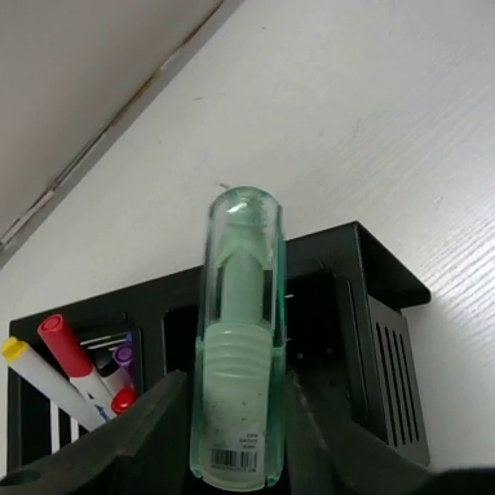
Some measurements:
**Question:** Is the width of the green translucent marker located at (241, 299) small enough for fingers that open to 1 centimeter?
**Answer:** No.

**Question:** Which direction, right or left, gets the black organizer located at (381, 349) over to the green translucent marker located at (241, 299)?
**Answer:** Left.

